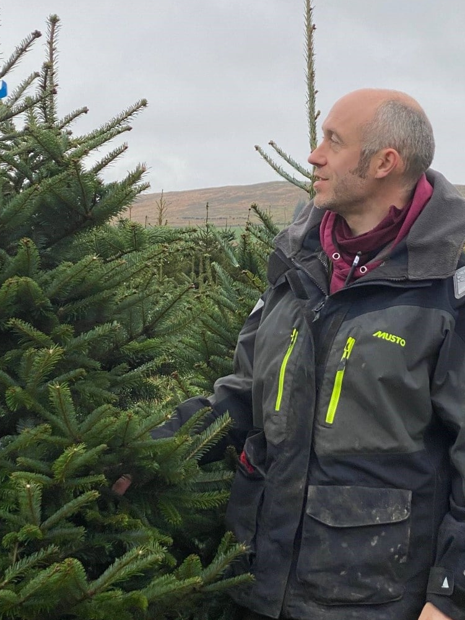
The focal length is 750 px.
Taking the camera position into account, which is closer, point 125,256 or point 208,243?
point 125,256

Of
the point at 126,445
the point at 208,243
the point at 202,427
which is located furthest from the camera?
the point at 208,243

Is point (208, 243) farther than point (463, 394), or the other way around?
point (208, 243)

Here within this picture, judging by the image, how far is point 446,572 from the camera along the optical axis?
245 centimetres

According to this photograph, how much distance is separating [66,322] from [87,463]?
63cm

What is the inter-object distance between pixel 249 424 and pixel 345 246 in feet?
2.70

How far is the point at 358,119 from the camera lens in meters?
2.81

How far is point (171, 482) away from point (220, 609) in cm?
70

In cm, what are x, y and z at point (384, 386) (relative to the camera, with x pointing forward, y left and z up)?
(253, -51, -26)

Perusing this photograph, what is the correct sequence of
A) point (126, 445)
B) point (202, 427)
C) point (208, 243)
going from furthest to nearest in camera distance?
point (208, 243)
point (202, 427)
point (126, 445)

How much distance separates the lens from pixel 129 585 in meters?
2.49

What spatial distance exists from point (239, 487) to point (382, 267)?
98 centimetres

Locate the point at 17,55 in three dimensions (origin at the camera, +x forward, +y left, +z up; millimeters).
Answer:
(2822, 821, 969)

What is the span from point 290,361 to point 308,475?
0.41m

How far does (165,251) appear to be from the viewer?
126 inches

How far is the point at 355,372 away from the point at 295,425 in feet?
0.96

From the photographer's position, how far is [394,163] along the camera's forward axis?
2.77 m

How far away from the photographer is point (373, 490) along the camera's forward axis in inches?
99.1

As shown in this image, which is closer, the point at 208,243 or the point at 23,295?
the point at 23,295

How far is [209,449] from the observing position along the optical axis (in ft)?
9.37

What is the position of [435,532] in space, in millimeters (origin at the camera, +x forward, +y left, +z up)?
(2563, -684, -750)

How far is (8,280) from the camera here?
8.01 feet

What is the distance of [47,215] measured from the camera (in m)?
2.85
